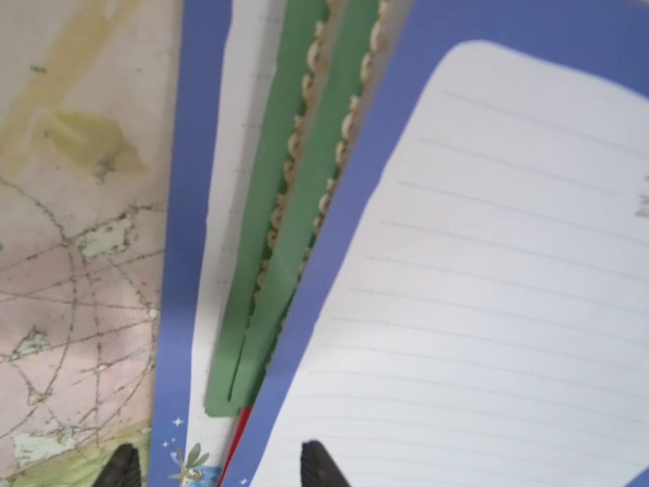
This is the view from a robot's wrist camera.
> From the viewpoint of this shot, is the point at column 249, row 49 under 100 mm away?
Yes.
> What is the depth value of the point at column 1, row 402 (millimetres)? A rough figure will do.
95 mm.
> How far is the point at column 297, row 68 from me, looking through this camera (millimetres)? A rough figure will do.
79 mm.
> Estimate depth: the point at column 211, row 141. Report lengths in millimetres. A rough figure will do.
80 mm.
